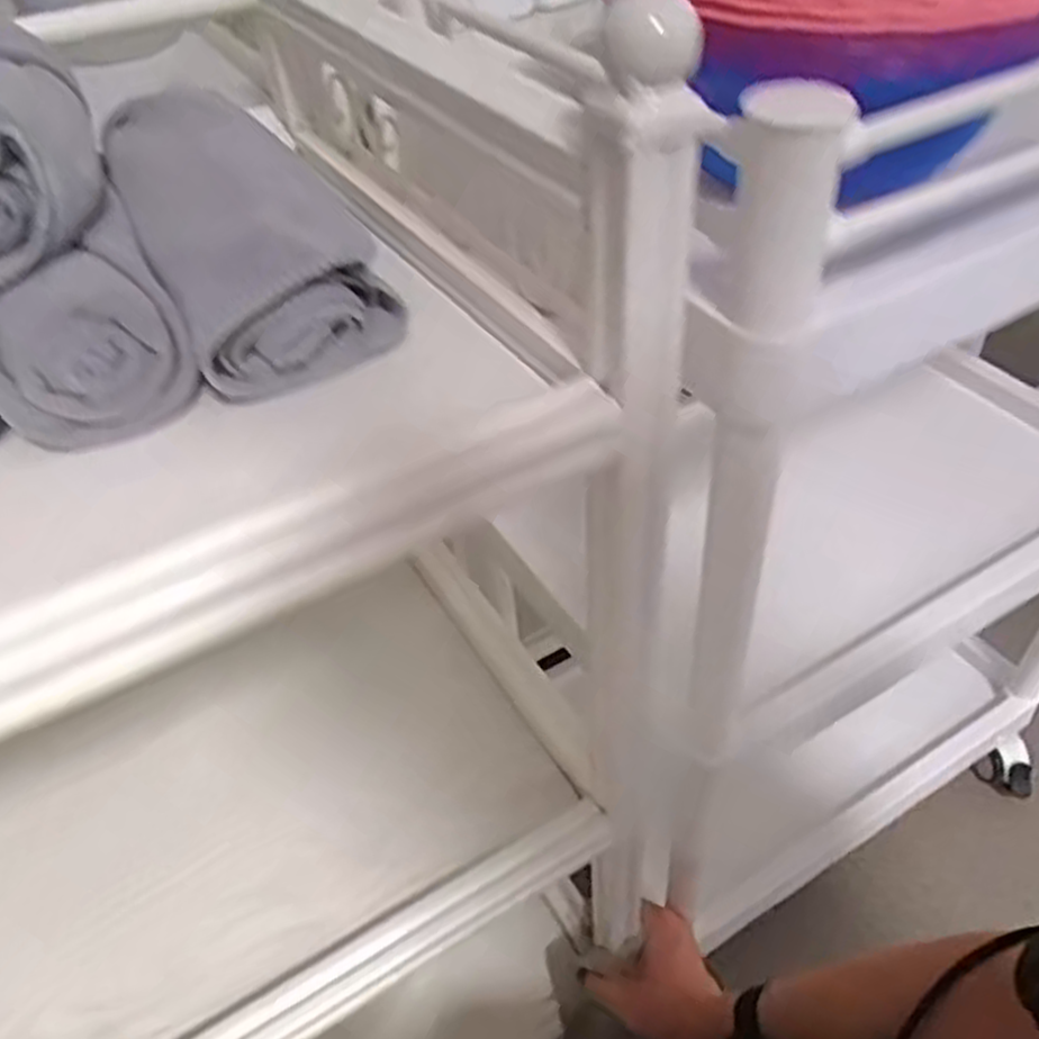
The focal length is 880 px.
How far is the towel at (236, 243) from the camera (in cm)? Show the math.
Edges: (181, 87), (322, 380)
Real size ≈ 13.3 cm
Apparent size = √((322 - 181)² + (380 - 87)²) = 325 px
Distance = focal length · real size / apparent size = 880 · 13.3 / 325 = 36.0 cm
